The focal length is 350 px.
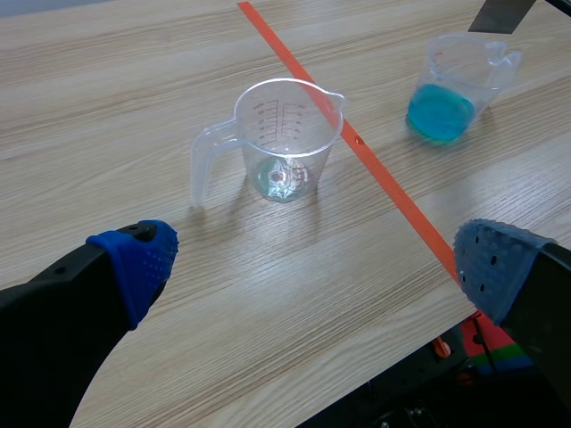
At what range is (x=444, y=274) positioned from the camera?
33.2 cm

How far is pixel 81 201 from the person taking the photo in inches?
13.16

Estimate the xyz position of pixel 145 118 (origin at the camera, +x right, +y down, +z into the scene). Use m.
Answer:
(-0.162, -0.117, 0.396)

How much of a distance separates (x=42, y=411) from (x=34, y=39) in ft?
1.793

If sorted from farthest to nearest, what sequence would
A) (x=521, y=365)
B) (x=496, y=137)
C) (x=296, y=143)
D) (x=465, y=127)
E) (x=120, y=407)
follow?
(x=496, y=137)
(x=465, y=127)
(x=296, y=143)
(x=521, y=365)
(x=120, y=407)

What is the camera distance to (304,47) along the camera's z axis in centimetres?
49.2

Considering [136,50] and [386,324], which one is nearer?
[386,324]

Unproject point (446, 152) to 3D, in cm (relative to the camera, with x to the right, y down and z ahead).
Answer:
(18.7, -8.1, 41.4)

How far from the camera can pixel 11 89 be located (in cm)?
40.0

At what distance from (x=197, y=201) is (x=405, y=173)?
227 millimetres

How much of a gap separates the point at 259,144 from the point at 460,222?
0.743ft

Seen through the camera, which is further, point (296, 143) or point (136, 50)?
point (136, 50)

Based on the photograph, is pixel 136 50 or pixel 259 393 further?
pixel 136 50

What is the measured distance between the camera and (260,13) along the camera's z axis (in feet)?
1.728

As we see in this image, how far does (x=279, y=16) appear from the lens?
1.730 feet

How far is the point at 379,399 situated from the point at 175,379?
16.5cm

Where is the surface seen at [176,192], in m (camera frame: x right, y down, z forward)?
(-0.112, -0.029, 0.350)

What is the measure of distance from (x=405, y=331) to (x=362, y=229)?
102 millimetres

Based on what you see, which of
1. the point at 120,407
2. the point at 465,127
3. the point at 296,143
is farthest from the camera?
the point at 465,127

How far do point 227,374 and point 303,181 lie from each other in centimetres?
17.5

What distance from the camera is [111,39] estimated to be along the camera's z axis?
0.462 meters

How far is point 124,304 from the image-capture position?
0.285ft

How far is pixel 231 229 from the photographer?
334mm
